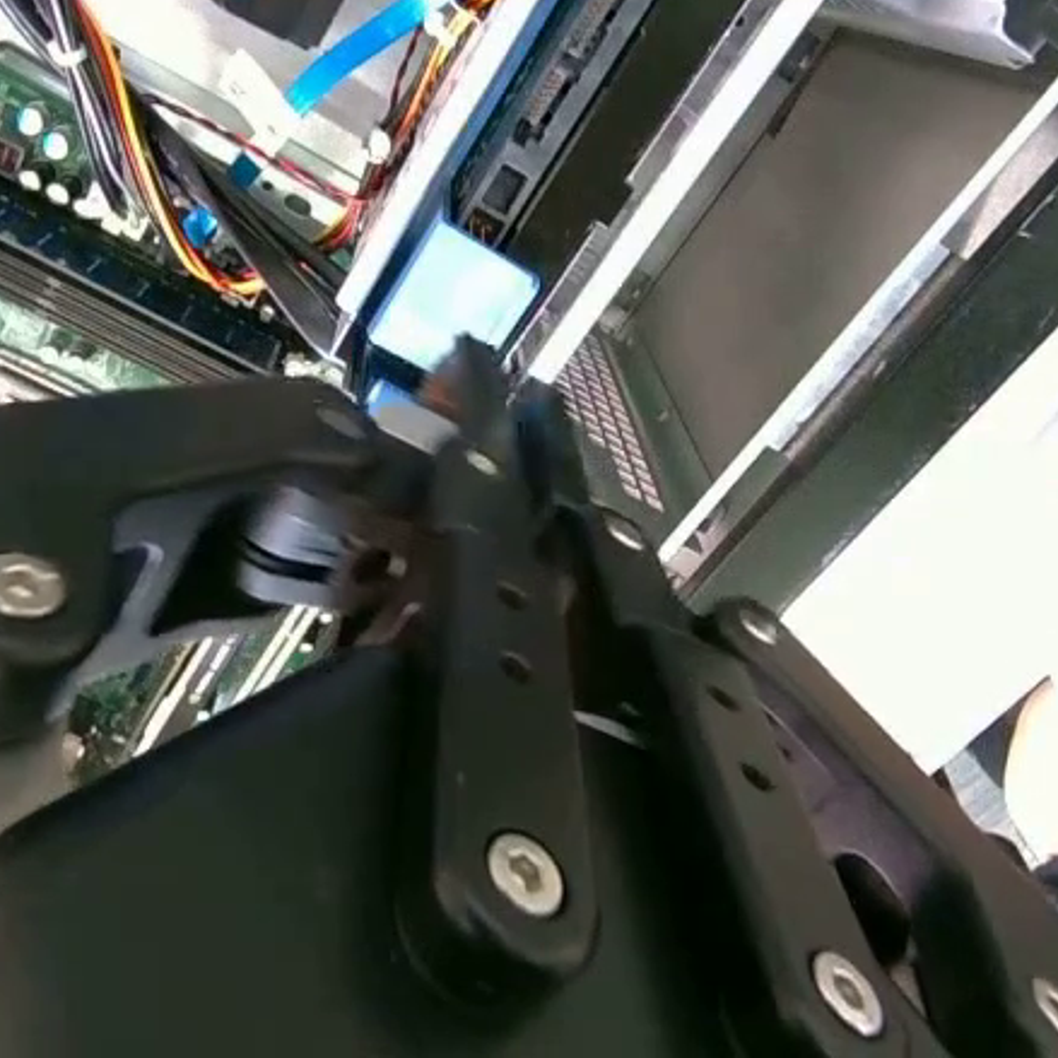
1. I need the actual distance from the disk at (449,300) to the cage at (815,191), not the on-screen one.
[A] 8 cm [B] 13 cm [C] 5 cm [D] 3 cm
[B]
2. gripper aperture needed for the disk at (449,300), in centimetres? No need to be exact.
2 cm
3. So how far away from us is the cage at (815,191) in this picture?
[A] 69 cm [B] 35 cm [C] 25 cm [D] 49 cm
[C]
